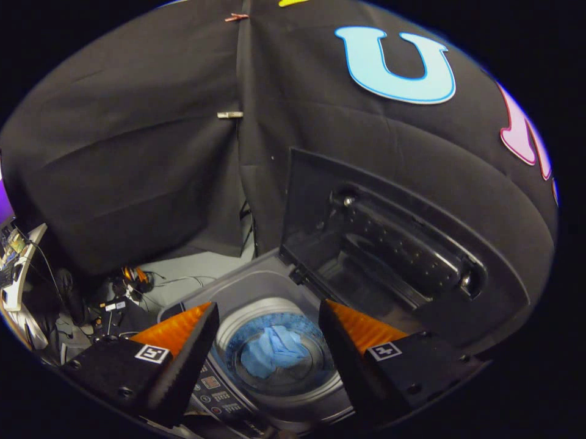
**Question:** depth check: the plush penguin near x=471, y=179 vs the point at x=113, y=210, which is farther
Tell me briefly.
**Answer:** The camera can't see the plush penguin from here.

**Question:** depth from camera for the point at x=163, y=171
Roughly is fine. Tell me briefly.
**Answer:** 67 cm.

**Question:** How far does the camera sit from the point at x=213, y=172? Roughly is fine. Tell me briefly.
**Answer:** It's about 81 cm away.

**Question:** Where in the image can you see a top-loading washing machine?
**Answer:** x=246, y=286

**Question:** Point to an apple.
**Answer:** I don't see any apple in this image.

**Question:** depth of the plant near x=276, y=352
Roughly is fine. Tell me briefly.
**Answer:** I can't answer that: there isn't a plant in the photo.

